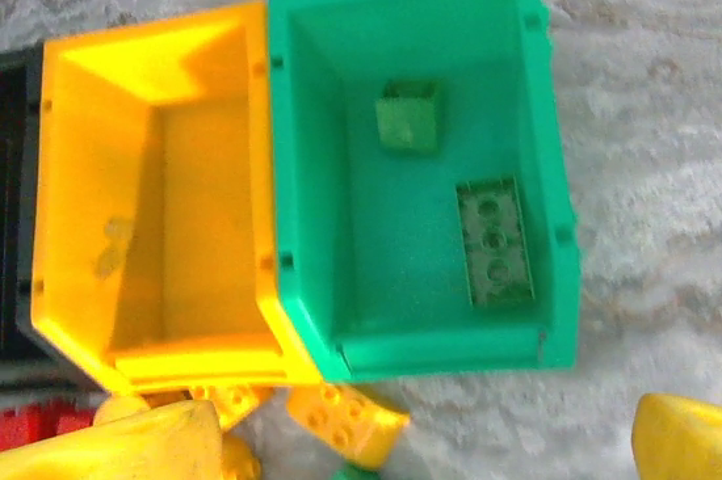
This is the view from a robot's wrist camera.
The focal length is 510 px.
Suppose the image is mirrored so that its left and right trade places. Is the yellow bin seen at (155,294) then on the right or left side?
right
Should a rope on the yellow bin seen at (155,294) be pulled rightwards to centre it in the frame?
yes
